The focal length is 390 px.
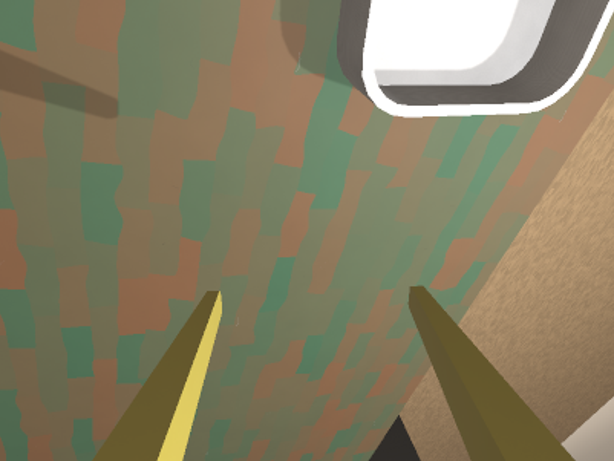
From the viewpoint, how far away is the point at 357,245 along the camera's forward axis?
35.3cm

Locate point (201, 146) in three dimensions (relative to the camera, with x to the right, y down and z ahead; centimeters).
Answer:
(-7.0, -5.6, 25.4)

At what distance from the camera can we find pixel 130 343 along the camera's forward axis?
0.35 meters

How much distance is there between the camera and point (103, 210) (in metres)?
0.26

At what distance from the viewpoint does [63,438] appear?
0.41m

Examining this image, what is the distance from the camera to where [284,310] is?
0.38 m

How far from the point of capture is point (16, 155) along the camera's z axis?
226 mm

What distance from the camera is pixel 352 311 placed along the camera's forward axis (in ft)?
1.35

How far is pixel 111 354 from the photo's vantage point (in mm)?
351

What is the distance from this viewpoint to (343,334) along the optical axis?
0.43 meters
